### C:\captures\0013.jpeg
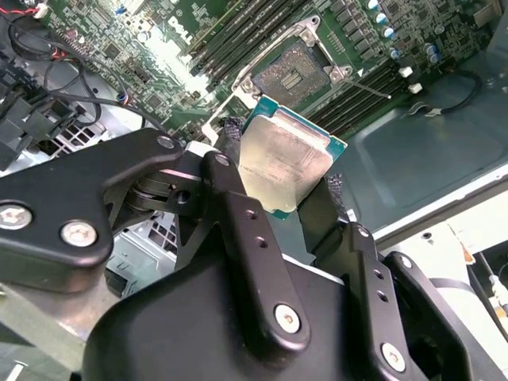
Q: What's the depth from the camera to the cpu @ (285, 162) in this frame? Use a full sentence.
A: The z-distance from the camera to the cpu @ (285, 162) is 14.3 cm.
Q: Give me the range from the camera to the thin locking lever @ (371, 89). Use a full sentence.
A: The thin locking lever @ (371, 89) lies at roughly 30.9 cm from the camera.
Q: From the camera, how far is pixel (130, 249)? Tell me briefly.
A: The z-distance from the camera to pixel (130, 249) is 33.5 cm.
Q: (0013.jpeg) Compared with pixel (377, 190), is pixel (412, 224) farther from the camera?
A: no
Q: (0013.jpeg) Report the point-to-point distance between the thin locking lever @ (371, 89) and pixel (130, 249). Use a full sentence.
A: A string stretched from the thin locking lever @ (371, 89) to pixel (130, 249) would measure 29.7 cm.
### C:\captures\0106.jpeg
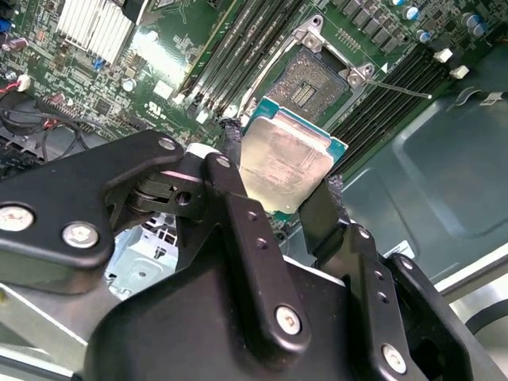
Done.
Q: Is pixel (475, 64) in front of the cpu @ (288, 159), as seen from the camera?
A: no
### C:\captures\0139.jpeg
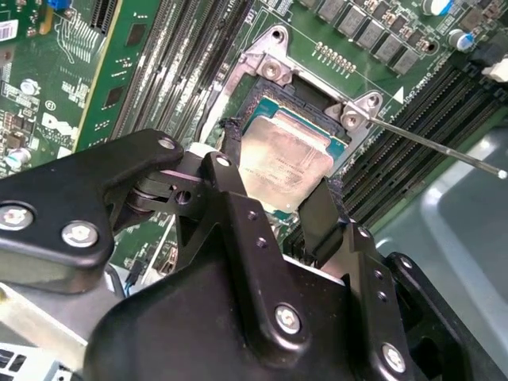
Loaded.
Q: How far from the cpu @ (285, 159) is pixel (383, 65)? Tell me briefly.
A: Between pixel (383, 65) and the cpu @ (285, 159), the distance is 6.3 cm.
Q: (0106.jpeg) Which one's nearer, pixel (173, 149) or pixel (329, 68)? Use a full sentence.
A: Looking at pixel (173, 149) and pixel (329, 68), the camera sits closer to pixel (173, 149).
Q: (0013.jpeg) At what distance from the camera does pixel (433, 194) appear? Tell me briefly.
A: Pixel (433, 194) appears at a camera distance of 21.9 cm.
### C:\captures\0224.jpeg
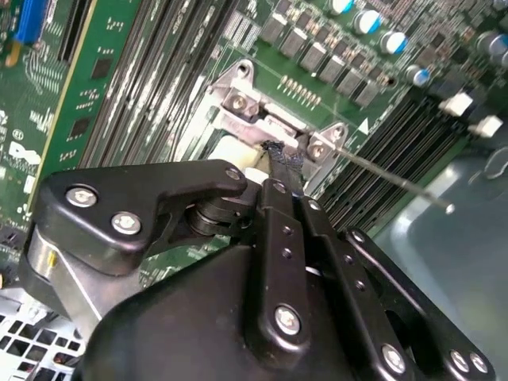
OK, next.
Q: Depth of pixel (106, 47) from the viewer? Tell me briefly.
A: From the lens, pixel (106, 47) is about 12.2 cm away.
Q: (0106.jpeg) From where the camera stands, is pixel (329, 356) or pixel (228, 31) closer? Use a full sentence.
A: Pixel (329, 356) and pixel (228, 31) differ in depth, and the closer of them is pixel (329, 356).
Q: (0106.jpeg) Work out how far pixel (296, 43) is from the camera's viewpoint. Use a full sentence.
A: The estimated depth of pixel (296, 43) from the camera is 23.7 cm.
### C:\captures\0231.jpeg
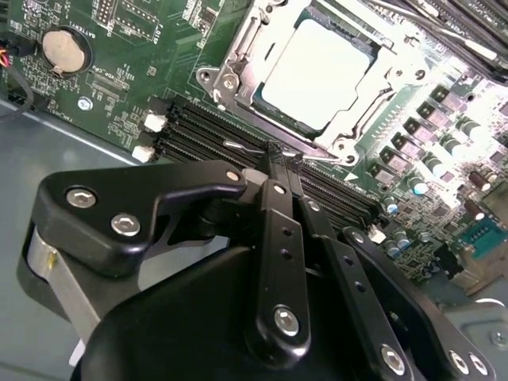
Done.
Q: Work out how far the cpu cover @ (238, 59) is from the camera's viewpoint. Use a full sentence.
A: From where the picture was taken, the cpu cover @ (238, 59) is about 15.2 cm away.
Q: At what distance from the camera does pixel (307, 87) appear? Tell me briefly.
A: Looking through the camera, pixel (307, 87) is about 15.6 cm away.
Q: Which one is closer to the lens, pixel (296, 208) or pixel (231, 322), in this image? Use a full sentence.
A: In this photo, of pixel (296, 208) and pixel (231, 322), the one closer to the camera is pixel (231, 322).
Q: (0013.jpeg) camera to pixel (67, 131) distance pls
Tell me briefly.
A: The distance from the camera to pixel (67, 131) is 32.3 cm.
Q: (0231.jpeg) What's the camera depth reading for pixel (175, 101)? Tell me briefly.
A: The camera sees pixel (175, 101) at a depth of 16.4 cm.
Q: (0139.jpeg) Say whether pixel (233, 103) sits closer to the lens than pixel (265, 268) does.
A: no
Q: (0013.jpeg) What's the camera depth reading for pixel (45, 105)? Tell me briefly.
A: The camera is separated from pixel (45, 105) by 26.4 cm.
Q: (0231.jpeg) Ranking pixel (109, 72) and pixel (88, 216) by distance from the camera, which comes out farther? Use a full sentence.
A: Of pixel (109, 72) and pixel (88, 216), the more distant from the viewpoint is pixel (109, 72).
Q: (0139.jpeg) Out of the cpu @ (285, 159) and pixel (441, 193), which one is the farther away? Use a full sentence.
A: Comparing the cpu @ (285, 159) with pixel (441, 193), the object at greater depth is pixel (441, 193).
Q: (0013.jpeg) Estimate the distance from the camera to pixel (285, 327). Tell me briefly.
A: Along the camera's viewing axis, pixel (285, 327) is 6.0 cm out.
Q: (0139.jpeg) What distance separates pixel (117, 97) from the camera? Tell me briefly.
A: Pixel (117, 97) appears at a camera distance of 14.4 cm.
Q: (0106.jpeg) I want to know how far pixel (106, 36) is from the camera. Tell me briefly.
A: From the lens, pixel (106, 36) is about 23.4 cm away.
